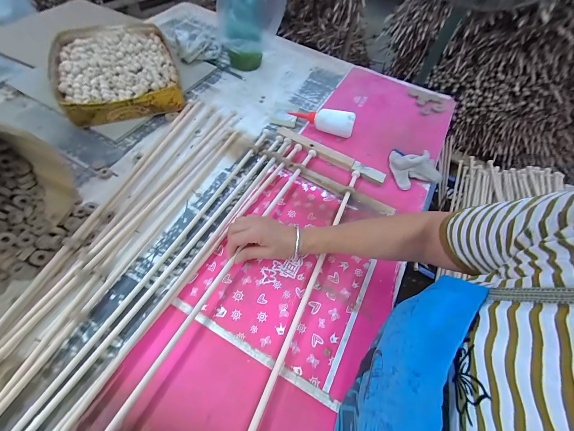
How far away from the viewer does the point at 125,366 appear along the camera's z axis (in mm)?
369

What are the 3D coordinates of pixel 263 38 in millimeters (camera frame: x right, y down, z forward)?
(-77, -573, 813)

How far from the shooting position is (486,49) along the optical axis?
3.603 ft

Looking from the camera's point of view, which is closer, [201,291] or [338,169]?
[201,291]

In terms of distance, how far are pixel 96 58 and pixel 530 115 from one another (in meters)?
1.724

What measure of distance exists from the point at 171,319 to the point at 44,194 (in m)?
0.354

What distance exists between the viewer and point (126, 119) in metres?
0.630

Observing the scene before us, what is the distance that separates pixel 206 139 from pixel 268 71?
35.3cm

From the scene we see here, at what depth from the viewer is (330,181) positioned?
0.594m

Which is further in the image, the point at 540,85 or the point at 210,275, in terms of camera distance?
the point at 540,85

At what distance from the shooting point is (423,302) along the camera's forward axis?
0.278 metres

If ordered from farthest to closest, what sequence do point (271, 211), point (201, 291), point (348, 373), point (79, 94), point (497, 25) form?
point (497, 25) > point (79, 94) > point (271, 211) > point (201, 291) > point (348, 373)

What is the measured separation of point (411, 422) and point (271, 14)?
96.9cm

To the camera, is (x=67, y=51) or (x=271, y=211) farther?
(x=67, y=51)

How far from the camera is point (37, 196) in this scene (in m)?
0.476

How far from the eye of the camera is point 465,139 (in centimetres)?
135.7

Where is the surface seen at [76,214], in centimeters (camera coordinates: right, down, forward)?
(-40.8, -0.3, 48.5)

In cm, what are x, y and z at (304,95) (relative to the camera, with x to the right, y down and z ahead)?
(5.3, -36.3, 76.1)

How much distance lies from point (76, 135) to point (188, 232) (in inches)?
15.64

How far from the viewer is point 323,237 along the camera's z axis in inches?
17.38

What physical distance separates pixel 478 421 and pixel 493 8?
137.3cm

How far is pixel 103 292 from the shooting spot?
41.8 centimetres

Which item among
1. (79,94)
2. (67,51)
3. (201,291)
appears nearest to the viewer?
(201,291)
